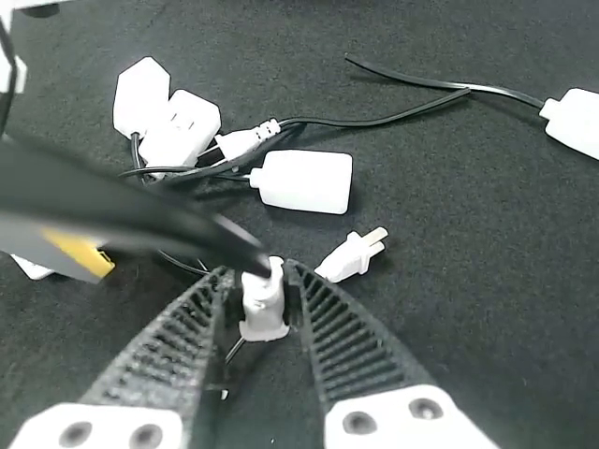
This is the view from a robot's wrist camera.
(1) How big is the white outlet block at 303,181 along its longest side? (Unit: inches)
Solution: roughly 2.2 in
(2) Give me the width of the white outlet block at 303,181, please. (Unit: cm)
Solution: roughly 3.2 cm
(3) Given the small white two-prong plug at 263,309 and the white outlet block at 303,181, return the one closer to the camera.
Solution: the small white two-prong plug
